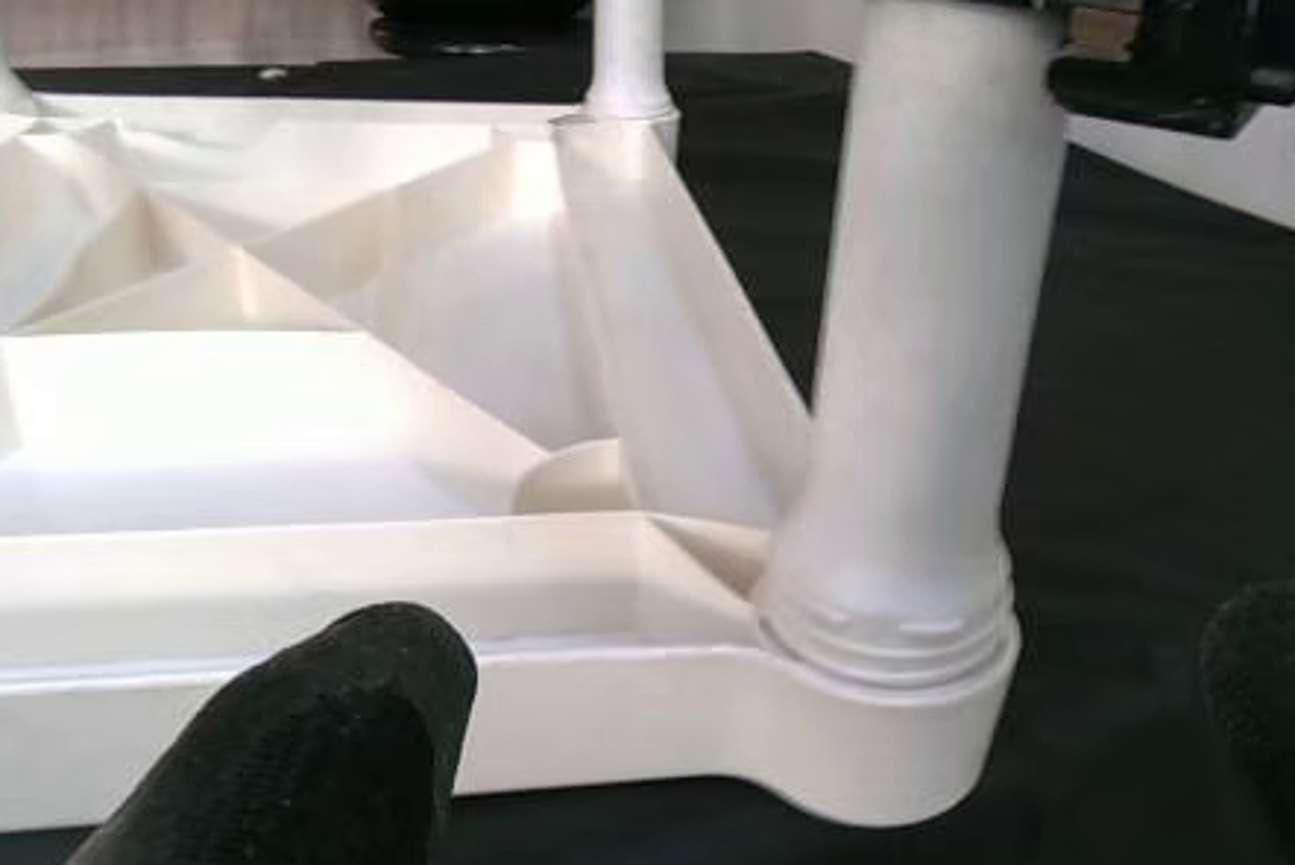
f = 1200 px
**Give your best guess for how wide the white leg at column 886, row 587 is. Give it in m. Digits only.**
0.04

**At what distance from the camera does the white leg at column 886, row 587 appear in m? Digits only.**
0.26

